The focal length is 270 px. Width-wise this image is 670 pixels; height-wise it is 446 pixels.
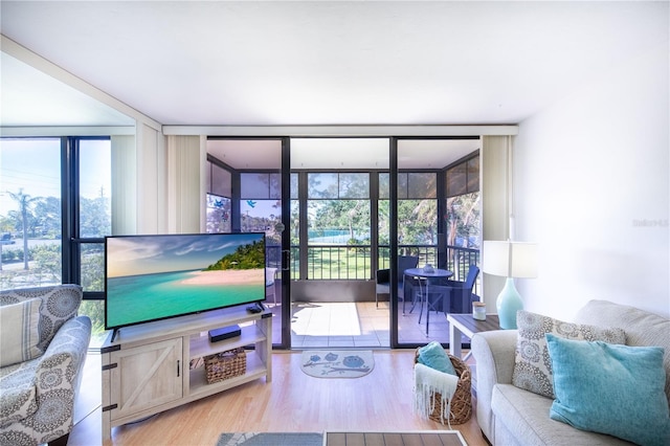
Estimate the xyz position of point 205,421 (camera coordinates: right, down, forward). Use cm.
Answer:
(-93, 143, 193)

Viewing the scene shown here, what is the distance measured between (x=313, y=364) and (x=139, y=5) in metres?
2.94

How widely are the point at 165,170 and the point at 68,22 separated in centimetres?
164

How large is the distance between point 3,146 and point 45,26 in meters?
2.14

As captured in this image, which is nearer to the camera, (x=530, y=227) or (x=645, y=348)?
(x=645, y=348)

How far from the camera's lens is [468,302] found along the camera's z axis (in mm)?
3207

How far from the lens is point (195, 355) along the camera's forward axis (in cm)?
207

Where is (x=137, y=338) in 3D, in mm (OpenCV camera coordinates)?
(-1364, 800, 1853)

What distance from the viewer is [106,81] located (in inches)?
78.9

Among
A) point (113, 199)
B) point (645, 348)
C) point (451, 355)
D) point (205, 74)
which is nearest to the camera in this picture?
point (645, 348)

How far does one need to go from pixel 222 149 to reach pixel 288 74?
154 centimetres

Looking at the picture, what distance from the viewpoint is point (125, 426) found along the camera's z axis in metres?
1.88

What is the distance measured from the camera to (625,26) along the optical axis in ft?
4.67

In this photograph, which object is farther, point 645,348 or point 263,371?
point 263,371

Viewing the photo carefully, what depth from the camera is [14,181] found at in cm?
257

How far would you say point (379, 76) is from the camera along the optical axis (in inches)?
74.6

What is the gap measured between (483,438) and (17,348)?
318 cm

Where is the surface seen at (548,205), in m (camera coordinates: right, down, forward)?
(1.92, -0.16, 2.42)

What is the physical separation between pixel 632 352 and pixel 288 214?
269cm

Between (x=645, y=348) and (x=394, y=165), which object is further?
(x=394, y=165)

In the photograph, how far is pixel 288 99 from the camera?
89.4 inches

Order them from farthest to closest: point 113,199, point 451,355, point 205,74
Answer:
1. point 113,199
2. point 451,355
3. point 205,74

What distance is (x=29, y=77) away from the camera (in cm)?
188
